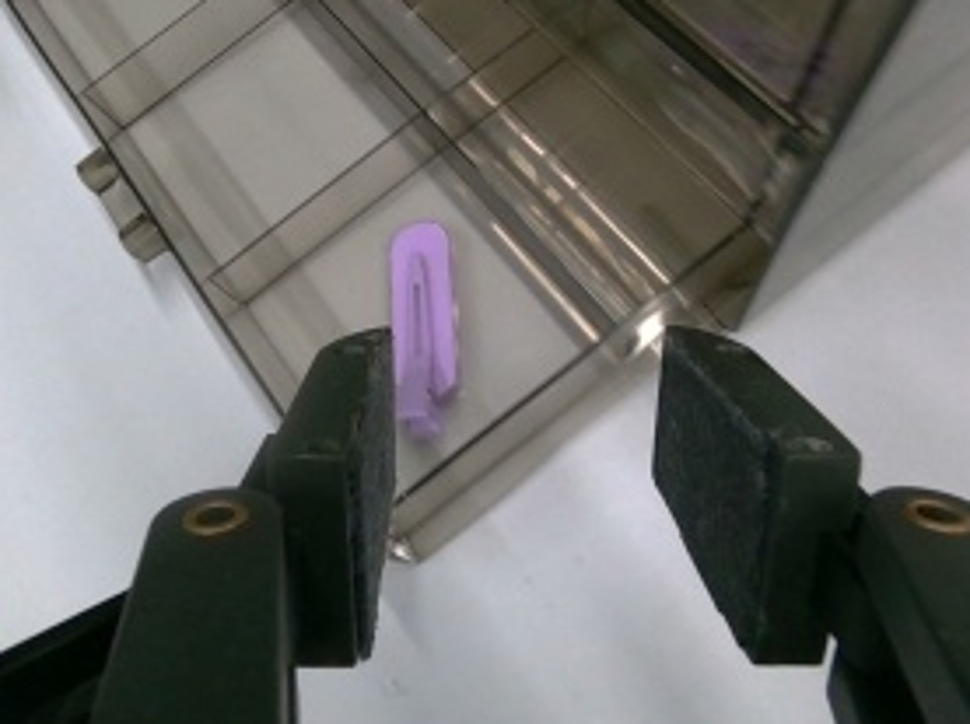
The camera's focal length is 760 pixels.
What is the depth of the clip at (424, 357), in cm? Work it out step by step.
Physical size ≈ 5.3 cm
Endpoints: (418, 222), (429, 438)
Size in the image = √((429 − 418)² + (438 − 222)²) = 216 px
Distance from the camera = focal length × physical size / size in the image = 760 × 5.3 / 216 = 18.6 cm
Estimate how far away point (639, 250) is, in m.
0.180
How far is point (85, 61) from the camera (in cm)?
22.7
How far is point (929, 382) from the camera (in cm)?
16.1
